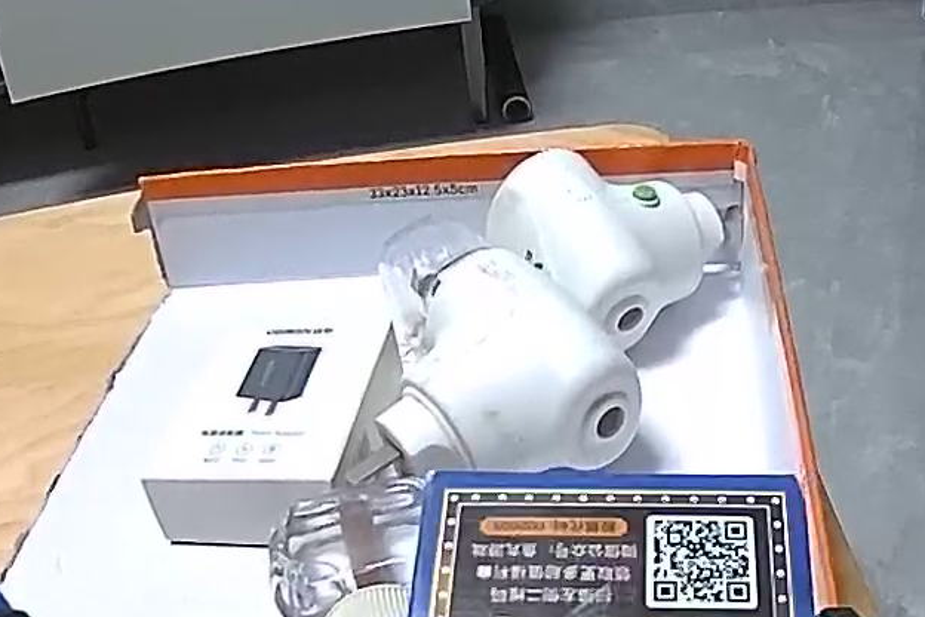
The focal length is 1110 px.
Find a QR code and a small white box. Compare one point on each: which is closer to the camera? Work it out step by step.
QR code: pixel (698, 556), depth ≈ 14.3 cm
Small white box: pixel (295, 362), depth ≈ 31.6 cm
Comparison: 14.3 < 31.6
Answer: QR code
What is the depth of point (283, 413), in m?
0.297
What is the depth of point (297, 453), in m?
0.284
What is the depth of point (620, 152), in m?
0.375
